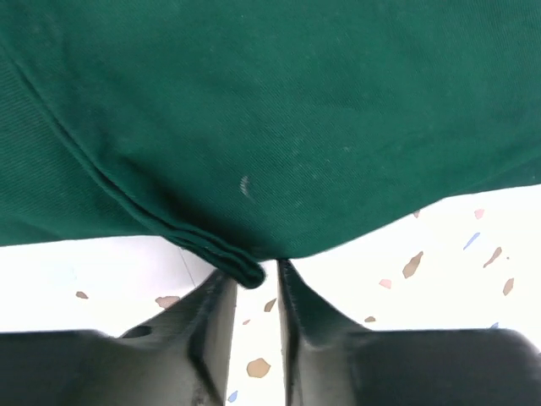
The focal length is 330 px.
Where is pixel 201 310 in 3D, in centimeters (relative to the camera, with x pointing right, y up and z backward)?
(-2.0, -2.8, -8.6)

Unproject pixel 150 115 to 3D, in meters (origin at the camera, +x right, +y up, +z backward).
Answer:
(-0.040, 0.028, -0.104)

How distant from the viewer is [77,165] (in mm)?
102

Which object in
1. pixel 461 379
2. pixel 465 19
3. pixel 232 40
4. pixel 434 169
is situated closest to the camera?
pixel 461 379

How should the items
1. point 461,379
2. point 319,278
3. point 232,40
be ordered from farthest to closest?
point 319,278, point 232,40, point 461,379

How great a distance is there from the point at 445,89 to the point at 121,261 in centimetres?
14.8

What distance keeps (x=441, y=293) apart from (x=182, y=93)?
0.695ft

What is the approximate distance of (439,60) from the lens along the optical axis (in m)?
0.124

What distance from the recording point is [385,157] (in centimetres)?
13.5

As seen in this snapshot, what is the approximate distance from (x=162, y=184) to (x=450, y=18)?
119mm

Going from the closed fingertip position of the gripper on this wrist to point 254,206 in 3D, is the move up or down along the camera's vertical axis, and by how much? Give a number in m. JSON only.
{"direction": "up", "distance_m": 0.024}

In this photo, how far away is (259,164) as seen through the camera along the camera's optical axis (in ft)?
0.388

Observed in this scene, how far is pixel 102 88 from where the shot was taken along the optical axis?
97mm

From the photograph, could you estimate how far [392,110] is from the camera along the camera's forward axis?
127 millimetres

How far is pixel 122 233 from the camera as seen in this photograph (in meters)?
0.119

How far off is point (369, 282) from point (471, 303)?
10.9cm

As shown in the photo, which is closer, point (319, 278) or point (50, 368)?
point (50, 368)

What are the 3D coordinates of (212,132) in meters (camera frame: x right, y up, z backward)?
(-0.021, 0.024, -0.110)

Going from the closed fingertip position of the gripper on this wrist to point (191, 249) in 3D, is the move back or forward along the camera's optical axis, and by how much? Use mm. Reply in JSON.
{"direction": "back", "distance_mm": 22}

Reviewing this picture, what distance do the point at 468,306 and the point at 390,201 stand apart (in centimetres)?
15.8

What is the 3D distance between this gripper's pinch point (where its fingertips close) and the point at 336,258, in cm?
4.9

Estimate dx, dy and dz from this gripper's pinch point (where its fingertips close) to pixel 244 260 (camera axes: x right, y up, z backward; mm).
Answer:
(-5, 2, 13)

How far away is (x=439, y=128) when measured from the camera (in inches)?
5.46

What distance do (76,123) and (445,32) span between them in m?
0.130

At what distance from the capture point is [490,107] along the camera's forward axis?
0.463 ft

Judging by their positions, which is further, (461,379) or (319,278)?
(319,278)

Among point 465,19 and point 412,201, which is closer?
point 465,19
